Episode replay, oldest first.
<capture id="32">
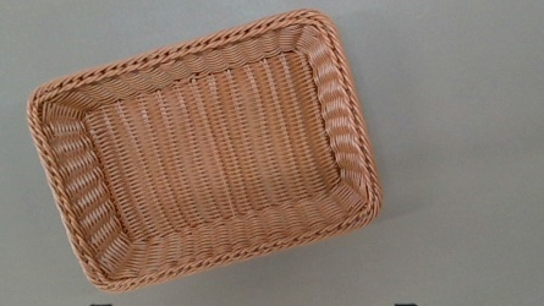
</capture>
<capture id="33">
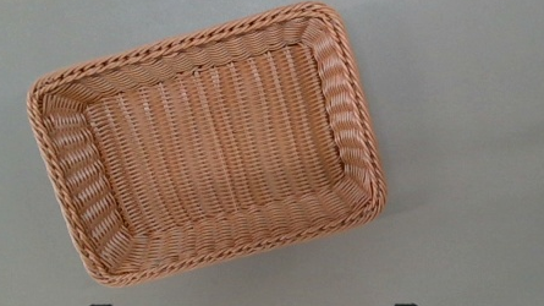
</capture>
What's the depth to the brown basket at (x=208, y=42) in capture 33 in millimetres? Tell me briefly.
Roughly 483 millimetres.
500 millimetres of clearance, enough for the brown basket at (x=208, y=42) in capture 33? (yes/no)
yes
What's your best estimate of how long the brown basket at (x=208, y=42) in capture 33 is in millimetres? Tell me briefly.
Around 342 millimetres long.
